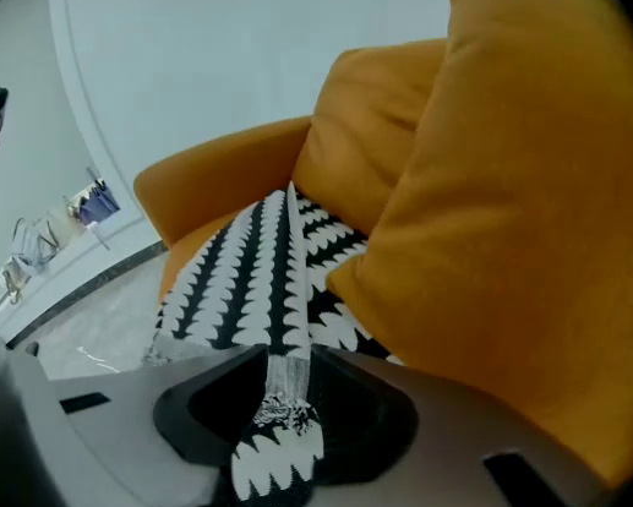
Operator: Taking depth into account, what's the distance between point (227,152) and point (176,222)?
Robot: 8.4 inches
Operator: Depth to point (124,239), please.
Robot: 28.1 inches
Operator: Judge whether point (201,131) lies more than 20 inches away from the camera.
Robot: Yes
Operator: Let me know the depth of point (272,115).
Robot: 36.7 inches
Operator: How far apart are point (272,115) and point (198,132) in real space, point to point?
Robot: 17.6 inches
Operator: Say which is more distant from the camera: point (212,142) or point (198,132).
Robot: Point (198,132)
